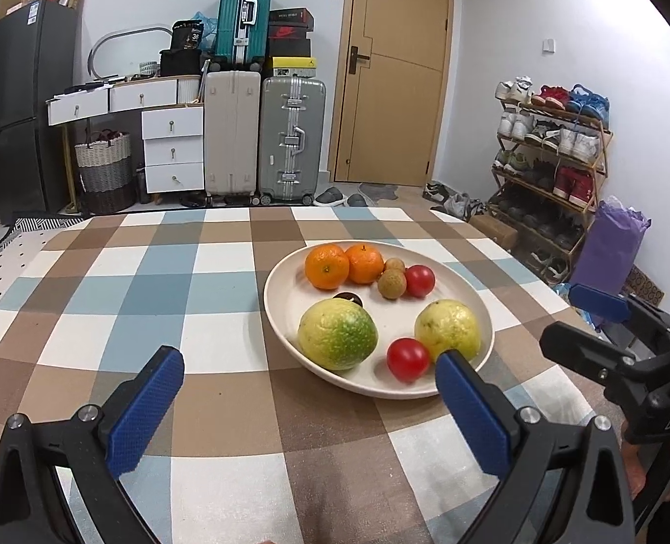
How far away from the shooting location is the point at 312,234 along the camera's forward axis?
47.3 cm

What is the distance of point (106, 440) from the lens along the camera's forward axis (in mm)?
48

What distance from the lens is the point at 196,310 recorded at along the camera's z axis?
0.290 meters

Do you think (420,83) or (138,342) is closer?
(138,342)

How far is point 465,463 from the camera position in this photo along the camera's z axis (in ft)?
0.599

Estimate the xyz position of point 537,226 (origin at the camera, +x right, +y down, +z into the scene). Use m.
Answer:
(1.278, -0.269, 1.568)

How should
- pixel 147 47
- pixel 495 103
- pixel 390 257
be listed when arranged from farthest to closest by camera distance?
1. pixel 495 103
2. pixel 147 47
3. pixel 390 257

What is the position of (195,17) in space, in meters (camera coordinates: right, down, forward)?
(-0.910, -1.748, 1.337)

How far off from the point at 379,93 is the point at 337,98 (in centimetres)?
37.6

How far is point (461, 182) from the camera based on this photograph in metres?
2.529

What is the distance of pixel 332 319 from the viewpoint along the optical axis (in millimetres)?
226

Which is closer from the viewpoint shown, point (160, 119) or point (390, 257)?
point (390, 257)

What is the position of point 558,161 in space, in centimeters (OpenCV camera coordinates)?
(144.5, -67.5, 144.0)

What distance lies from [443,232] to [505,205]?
1613mm

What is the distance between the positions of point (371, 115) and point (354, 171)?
0.527 meters

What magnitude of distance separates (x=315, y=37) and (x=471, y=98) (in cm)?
145.2

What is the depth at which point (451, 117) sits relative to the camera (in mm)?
2510

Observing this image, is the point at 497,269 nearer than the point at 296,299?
No

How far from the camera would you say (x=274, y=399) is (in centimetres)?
22.0

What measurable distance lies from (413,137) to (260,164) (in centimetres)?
156.2

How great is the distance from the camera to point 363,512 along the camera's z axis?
0.489 feet

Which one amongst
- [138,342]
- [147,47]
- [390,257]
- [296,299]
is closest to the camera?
[138,342]

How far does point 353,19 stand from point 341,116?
2.932ft
